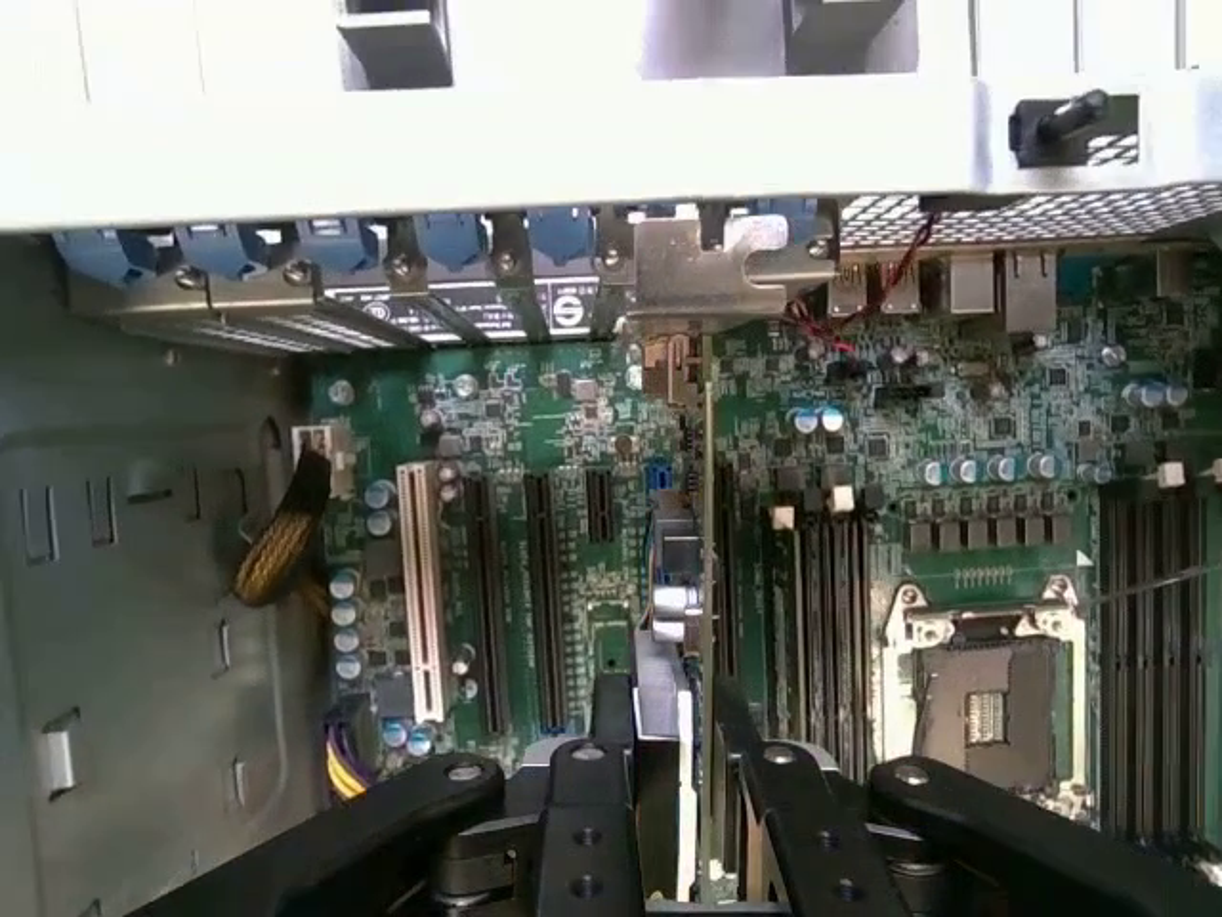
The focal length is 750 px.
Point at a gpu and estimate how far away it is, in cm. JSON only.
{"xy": [673, 575], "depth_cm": 14.4}
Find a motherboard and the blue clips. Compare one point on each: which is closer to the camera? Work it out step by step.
Motherboard: pixel (554, 440), depth ≈ 25.7 cm
Blue clips: pixel (451, 247), depth ≈ 13.5 cm
Depths: 13.5 < 25.7
Closer to the camera: blue clips
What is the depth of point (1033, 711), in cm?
27.0
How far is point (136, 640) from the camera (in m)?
0.161
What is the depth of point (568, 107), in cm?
10.3
